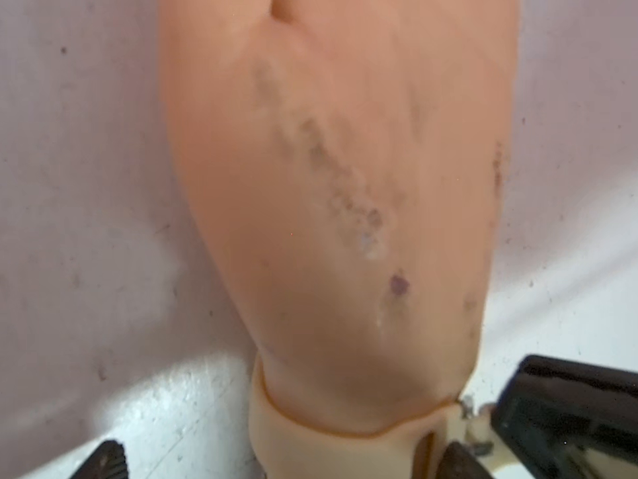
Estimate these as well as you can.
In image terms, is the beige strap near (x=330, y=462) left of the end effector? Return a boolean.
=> False
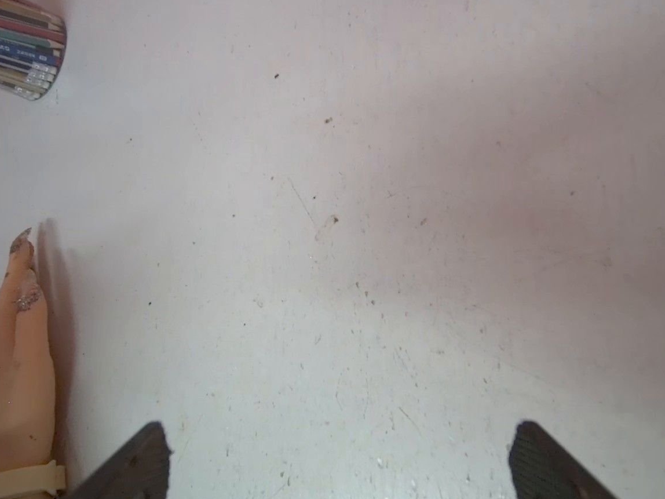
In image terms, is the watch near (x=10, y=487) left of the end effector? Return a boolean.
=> True
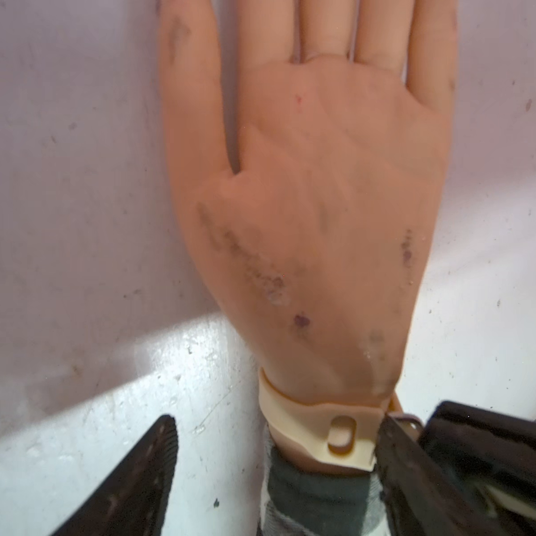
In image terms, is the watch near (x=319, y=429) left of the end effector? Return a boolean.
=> False
